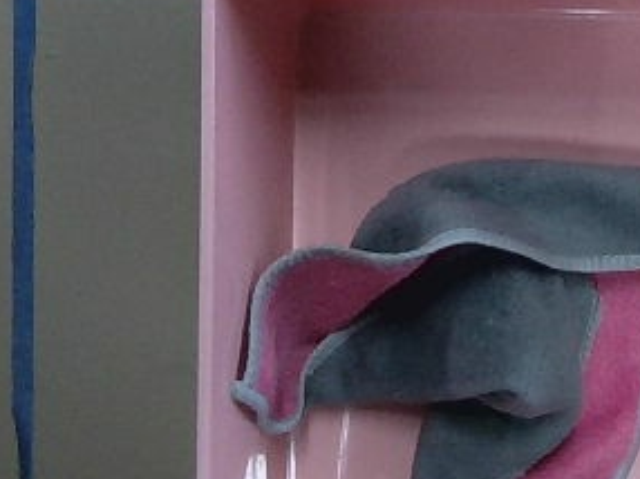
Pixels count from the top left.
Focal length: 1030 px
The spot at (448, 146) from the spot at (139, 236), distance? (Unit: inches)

5.5 inches

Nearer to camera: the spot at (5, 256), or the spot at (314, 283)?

the spot at (314, 283)

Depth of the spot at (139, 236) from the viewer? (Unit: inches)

18.3 inches

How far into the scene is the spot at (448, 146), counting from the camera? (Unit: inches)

17.2 inches

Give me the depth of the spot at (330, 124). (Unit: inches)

17.5 inches

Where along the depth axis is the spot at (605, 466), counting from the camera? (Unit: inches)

17.0 inches

